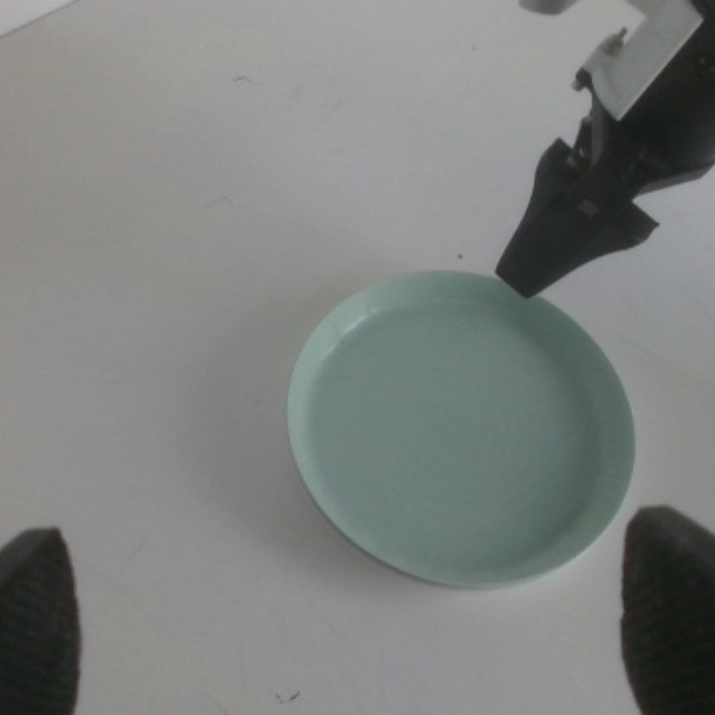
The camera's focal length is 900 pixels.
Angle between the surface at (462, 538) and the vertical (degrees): 85
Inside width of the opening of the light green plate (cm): 18.3
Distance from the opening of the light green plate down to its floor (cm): 2.2
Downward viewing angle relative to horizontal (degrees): 58
